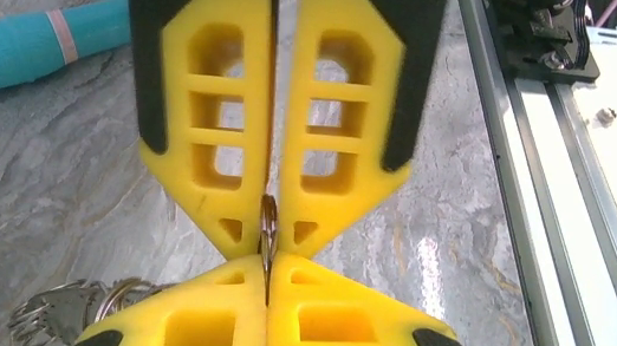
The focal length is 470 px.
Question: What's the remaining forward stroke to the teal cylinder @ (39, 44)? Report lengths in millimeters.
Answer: In the pointing direction, the distance still to close between the jaws and the teal cylinder @ (39, 44) is 216 mm.

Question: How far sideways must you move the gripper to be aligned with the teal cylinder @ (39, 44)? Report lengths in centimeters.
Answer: The off-center distance of the teal cylinder @ (39, 44) from the gripper centerline is 14.4 cm left.

